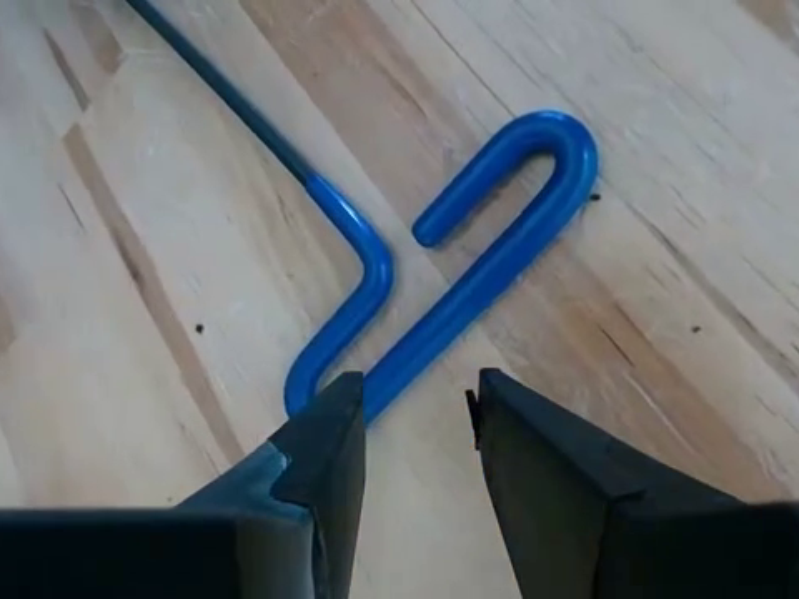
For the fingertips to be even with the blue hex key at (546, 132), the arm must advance 3.6 centimetres.
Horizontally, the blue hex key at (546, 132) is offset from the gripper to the right.
